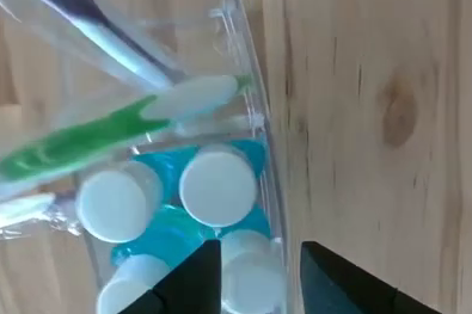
hey which is further back, the toothbrush located at (98, 22) or the white cap located at (218, 180)
Reply in plain English.
The toothbrush is the more distant one.
Any idea how wide the white cap located at (218, 180) is (mm)? A rough figure will do. Reply in plain English.
Something like 22 millimetres.
